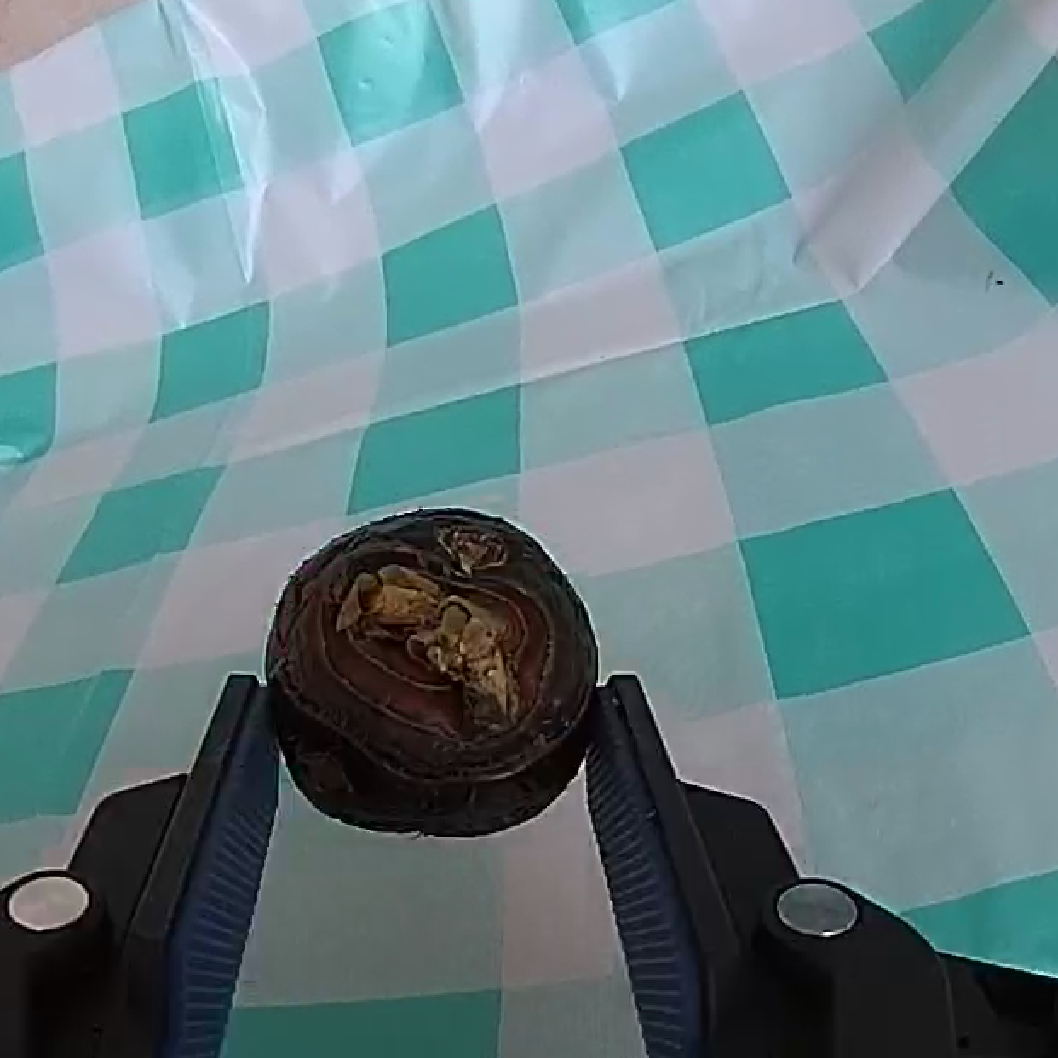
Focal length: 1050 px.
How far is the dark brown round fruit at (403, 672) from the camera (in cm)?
12.1
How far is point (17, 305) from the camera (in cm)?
51.1
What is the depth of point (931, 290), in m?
0.308
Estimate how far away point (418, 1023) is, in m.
0.171
